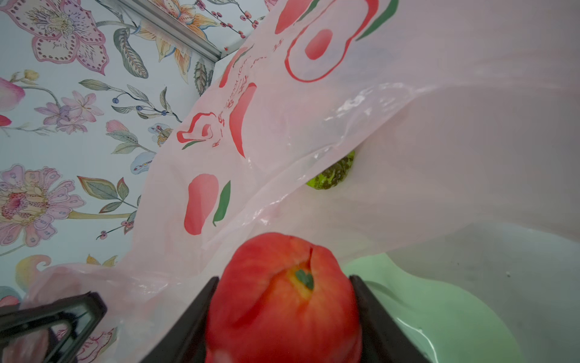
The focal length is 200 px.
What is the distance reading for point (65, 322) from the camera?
4.79 inches

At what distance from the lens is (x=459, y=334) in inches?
6.40

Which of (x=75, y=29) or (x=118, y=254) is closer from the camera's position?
(x=75, y=29)

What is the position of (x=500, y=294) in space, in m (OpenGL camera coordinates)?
(0.164, -0.086, -0.152)

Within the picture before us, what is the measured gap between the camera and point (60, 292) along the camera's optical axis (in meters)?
0.134

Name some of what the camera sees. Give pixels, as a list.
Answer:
- bumpy green fruit [332, 175]

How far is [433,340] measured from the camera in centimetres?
17.2

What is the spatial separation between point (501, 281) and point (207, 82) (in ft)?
2.347

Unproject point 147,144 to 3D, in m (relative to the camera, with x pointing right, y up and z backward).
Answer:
(-0.359, 0.068, -0.543)

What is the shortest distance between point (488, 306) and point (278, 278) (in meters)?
0.190

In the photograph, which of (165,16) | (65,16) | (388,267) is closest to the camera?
(388,267)

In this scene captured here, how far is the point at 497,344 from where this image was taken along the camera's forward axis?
14.9 centimetres

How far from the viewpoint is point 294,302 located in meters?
0.066

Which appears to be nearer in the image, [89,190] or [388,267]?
[388,267]

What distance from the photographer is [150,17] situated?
1.638 feet

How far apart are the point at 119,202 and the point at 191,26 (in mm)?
467

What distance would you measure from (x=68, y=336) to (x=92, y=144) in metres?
0.486

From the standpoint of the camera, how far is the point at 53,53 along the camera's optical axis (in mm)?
410
